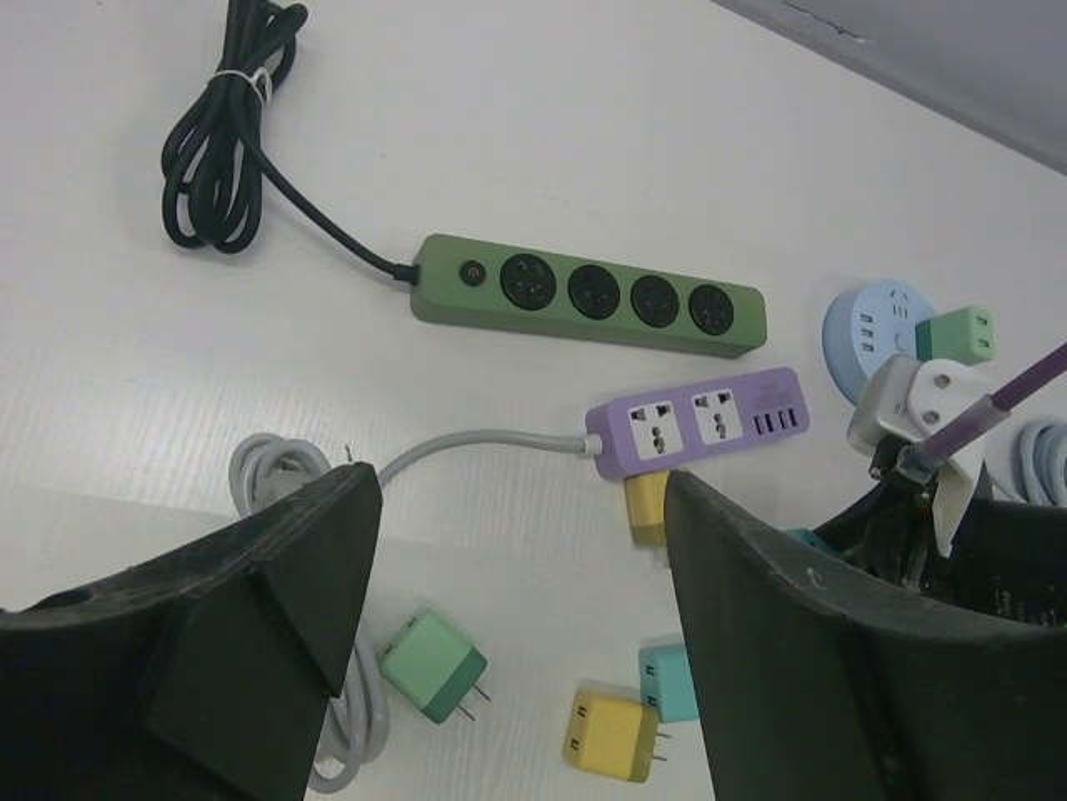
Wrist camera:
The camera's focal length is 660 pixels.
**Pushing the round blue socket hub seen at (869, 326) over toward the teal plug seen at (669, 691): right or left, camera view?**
left

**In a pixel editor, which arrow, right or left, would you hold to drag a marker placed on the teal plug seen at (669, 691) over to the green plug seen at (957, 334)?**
right

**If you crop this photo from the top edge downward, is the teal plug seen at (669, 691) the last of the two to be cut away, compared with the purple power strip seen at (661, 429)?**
yes

